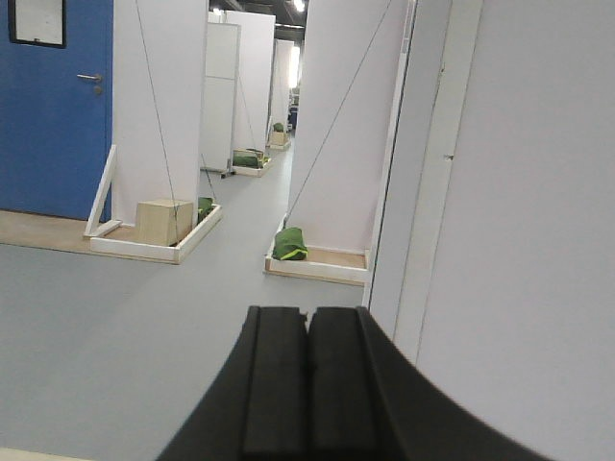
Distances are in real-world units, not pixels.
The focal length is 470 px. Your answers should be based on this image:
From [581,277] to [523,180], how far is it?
11.7 cm

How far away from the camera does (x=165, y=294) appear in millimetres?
2377

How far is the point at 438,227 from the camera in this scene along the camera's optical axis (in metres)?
0.50

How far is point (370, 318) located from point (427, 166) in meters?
0.42

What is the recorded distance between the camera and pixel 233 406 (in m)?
0.08

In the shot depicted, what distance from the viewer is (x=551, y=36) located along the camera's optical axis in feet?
1.53

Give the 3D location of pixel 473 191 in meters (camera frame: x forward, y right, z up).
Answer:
(0.499, 0.172, 0.024)

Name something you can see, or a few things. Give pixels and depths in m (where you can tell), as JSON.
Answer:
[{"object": "blue door", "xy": [58, 105]}, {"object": "white wall panel", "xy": [519, 211], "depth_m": 0.492}]

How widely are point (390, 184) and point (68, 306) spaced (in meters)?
2.09

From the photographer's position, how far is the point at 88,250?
285.2 centimetres

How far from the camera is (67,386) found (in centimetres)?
162.0

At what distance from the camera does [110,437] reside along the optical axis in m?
1.42

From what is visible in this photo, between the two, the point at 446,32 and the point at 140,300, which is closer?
the point at 446,32

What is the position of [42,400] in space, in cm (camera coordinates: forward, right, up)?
(154.0, -85.8, -60.5)

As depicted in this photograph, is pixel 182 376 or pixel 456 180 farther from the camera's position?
pixel 182 376

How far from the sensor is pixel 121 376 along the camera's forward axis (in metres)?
1.70

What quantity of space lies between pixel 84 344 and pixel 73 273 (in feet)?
2.52

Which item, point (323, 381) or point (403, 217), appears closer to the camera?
point (323, 381)
